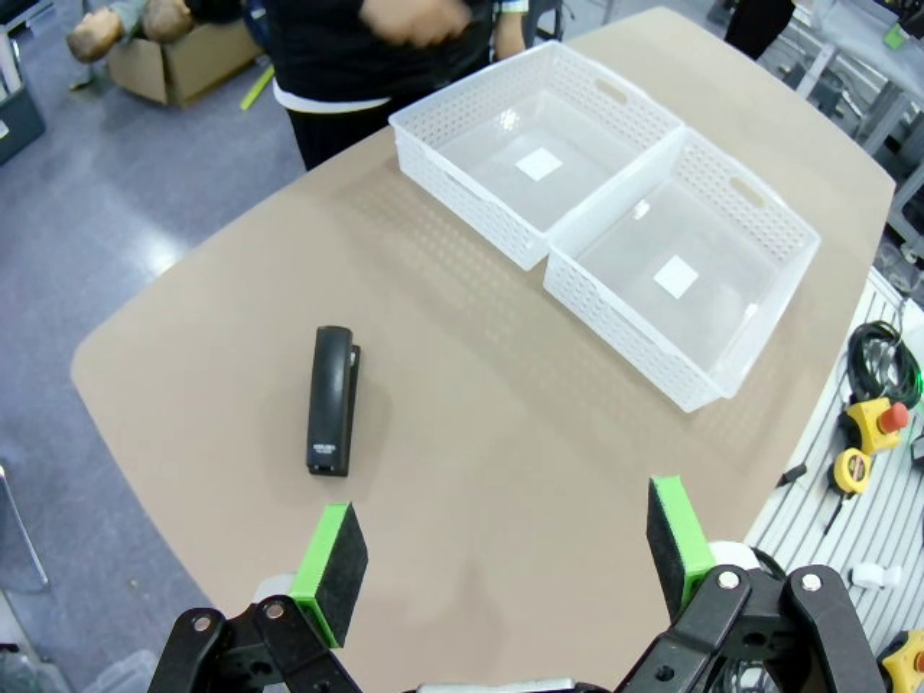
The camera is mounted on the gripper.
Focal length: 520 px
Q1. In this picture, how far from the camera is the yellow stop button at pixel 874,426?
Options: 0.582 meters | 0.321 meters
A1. 0.582 meters

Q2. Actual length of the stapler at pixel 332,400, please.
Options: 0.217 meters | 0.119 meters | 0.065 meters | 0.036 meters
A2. 0.119 meters

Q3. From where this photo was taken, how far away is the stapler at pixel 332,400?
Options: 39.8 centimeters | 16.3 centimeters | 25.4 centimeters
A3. 39.8 centimeters

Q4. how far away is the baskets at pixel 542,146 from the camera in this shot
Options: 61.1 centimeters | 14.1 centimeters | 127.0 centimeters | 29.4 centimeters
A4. 61.1 centimeters

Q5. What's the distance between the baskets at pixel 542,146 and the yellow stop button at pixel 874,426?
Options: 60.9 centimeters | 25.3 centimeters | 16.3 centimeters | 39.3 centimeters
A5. 60.9 centimeters

